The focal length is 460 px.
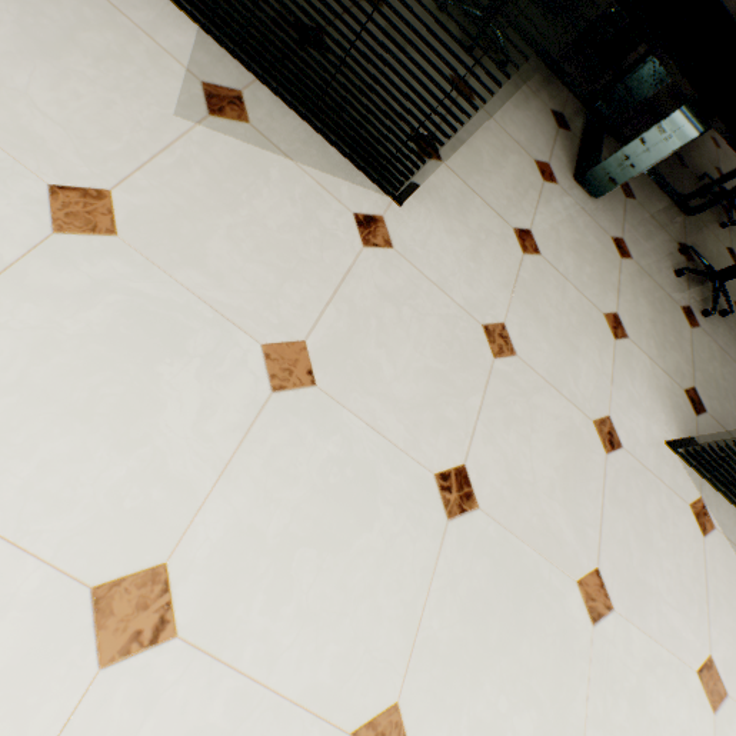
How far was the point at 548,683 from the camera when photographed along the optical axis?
1.65 m

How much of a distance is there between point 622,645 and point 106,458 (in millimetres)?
1980

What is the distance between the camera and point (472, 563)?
1624mm

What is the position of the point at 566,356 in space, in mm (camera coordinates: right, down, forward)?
(977, -67, 2353)

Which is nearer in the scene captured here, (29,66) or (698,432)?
(29,66)

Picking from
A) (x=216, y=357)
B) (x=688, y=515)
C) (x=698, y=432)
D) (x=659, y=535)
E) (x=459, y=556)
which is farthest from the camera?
(x=698, y=432)

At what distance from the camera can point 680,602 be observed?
221 centimetres

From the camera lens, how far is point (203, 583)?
1.14 m

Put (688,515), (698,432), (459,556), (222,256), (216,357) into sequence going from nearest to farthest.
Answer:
(216,357)
(222,256)
(459,556)
(688,515)
(698,432)

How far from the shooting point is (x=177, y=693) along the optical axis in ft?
3.44

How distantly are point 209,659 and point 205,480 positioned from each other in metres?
0.40

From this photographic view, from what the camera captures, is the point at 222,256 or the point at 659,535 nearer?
the point at 222,256

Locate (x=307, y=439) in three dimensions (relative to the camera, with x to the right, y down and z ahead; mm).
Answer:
(-189, 215, 1416)

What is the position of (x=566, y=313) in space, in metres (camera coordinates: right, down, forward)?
(1.04, -0.30, 2.49)

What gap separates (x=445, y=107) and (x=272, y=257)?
2.84 feet

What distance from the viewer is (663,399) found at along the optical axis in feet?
9.04

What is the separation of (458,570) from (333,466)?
0.56m

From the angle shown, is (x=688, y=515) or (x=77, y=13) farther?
(x=688, y=515)

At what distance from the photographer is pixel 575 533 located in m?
1.96

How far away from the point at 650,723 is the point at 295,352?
1.89 m

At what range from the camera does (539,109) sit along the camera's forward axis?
10.5 ft

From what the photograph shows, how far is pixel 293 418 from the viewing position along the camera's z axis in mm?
1410

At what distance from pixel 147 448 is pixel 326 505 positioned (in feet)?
1.76
